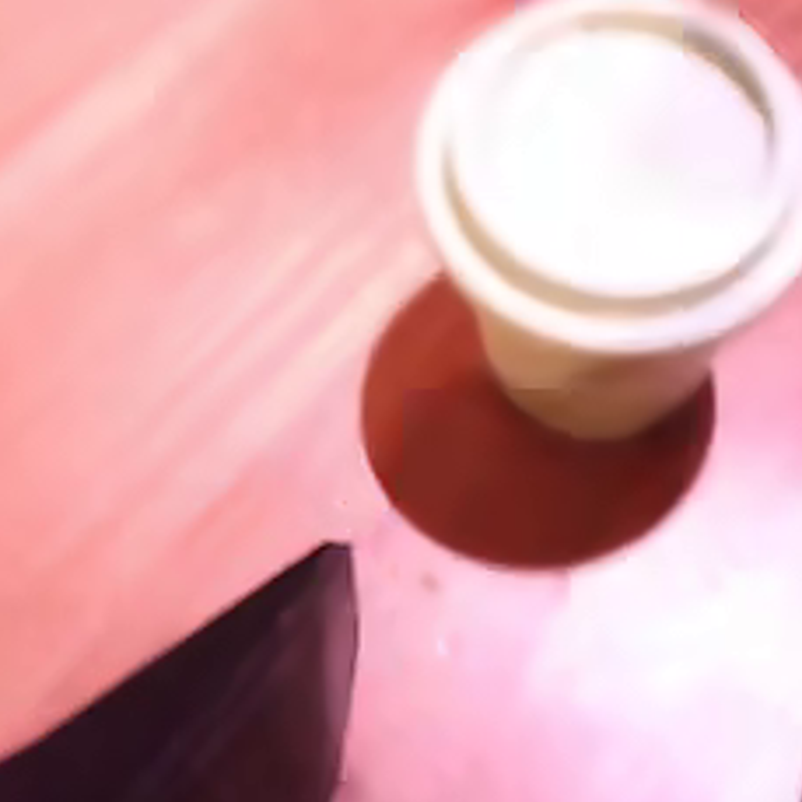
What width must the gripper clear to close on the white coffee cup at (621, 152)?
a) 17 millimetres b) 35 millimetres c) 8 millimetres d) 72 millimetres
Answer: b
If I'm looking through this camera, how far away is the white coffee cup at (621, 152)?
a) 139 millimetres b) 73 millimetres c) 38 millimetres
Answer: a
